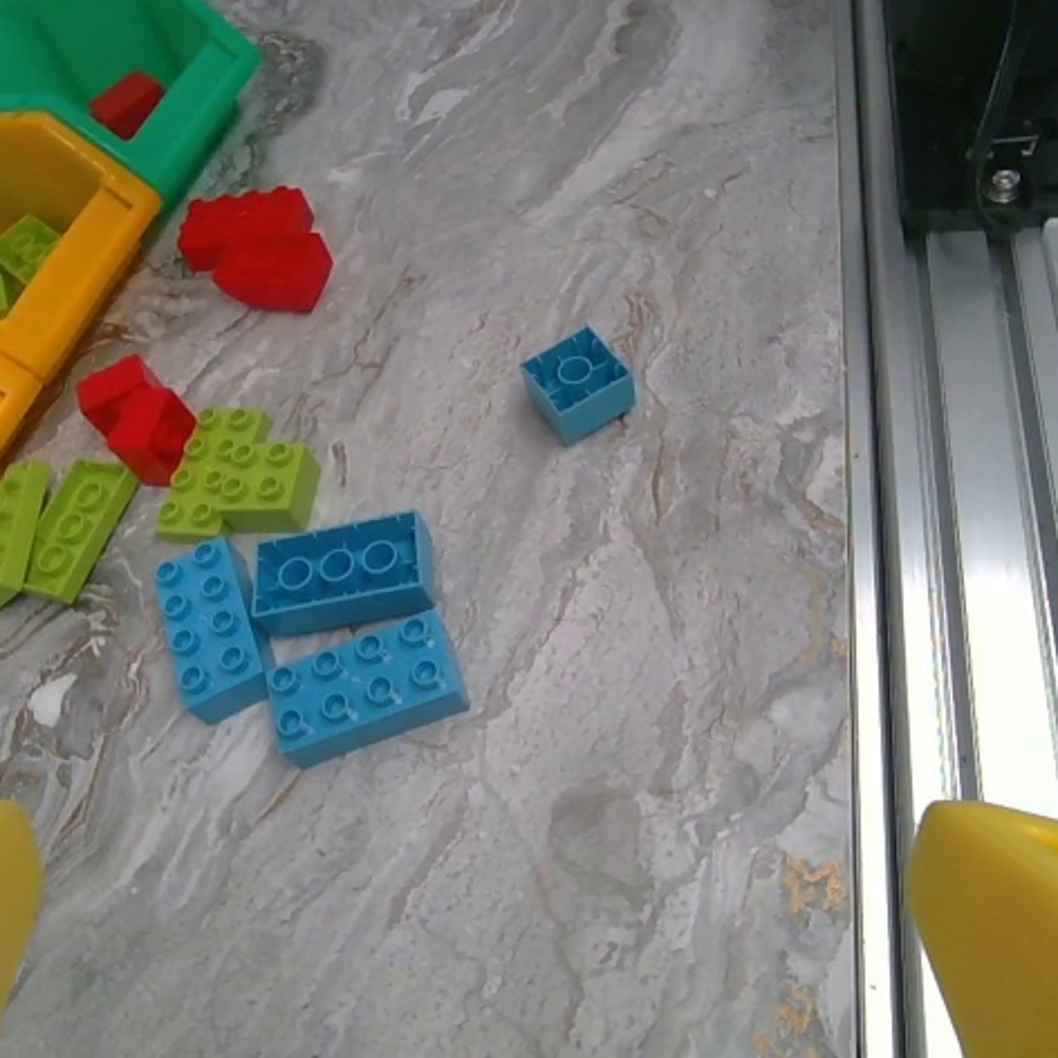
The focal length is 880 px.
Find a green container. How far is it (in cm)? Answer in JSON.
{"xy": [25, 43], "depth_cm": 53.9}
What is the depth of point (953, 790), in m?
0.255
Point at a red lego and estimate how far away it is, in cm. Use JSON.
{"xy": [155, 429], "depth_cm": 36.7}
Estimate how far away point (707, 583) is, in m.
0.303
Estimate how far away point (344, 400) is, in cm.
38.8
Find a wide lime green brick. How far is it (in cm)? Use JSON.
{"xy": [84, 509], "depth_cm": 38.0}
